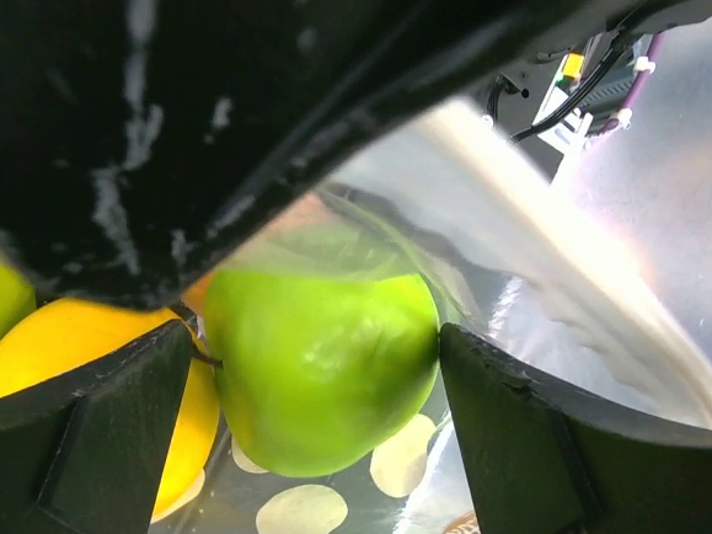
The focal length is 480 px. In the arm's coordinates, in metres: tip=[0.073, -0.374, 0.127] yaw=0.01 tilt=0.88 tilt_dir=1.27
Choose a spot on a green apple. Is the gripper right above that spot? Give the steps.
Green apple: pixel (331, 343)
Going straight down, the gripper lands at: (314, 334)
Gap right in the picture: about 0.003 m
Gap up in the picture: about -0.001 m
Picture right, in the arm's axes = (cos(yaw), sin(yaw)) = (cos(0.01), sin(0.01)) = (1.000, 0.010)
Picture up, in the arm's axes = (-sin(yaw), cos(yaw)) = (-0.010, 1.000)
Move = gap right * picture right + gap up * picture up = 0.003 * (1.000, 0.010) + (-0.001) * (-0.010, 1.000) = (0.003, -0.001) m
New position = tip + move = (0.073, -0.374) + (0.003, -0.001) = (0.076, -0.375) m
Distance to move = sqrt(0.003^2 + (-0.001)^2) = 0.003 m
Lined up (within 0.02 m)? 0.003 < 0.02, so yes
